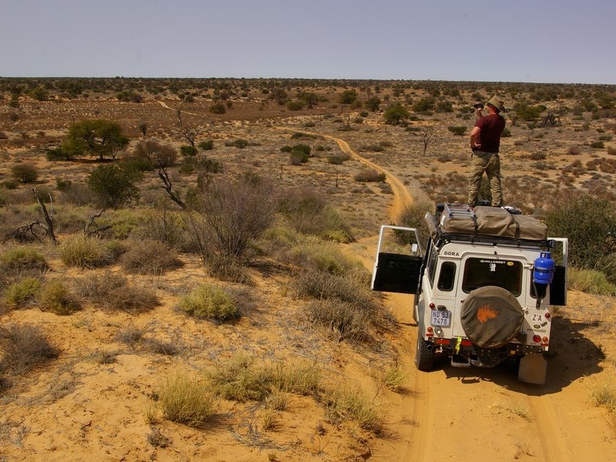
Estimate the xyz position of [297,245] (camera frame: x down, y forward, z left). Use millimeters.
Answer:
(387, 12664, 283)

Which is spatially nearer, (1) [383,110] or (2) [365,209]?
(2) [365,209]

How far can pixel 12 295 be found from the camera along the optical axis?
22.6 ft

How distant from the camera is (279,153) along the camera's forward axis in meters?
38.6

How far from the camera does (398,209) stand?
75.4 ft

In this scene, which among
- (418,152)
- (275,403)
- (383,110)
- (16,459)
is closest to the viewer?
(16,459)

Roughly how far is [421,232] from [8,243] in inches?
448

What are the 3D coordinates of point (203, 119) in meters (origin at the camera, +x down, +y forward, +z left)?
(-13.93, 58.28, 13.06)

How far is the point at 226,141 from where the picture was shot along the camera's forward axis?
4328 cm

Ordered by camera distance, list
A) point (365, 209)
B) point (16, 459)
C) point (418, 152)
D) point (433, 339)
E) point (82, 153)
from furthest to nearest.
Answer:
point (418, 152) > point (82, 153) > point (365, 209) > point (433, 339) > point (16, 459)

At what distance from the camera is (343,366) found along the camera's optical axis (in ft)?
21.8

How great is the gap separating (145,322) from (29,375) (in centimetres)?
179

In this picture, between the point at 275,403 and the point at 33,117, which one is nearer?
the point at 275,403

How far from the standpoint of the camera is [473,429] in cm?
564

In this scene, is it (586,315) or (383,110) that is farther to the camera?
(383,110)

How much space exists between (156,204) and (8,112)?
54.6 m

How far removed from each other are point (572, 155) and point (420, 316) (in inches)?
1427

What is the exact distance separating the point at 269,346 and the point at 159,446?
99.0 inches

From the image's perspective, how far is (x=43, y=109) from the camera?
61.0 m

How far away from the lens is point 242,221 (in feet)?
30.6

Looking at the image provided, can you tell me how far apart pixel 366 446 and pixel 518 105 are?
6175 centimetres

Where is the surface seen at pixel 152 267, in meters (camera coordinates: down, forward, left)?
(0.69, 8.73, 2.91)

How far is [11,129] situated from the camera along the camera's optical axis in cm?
4556
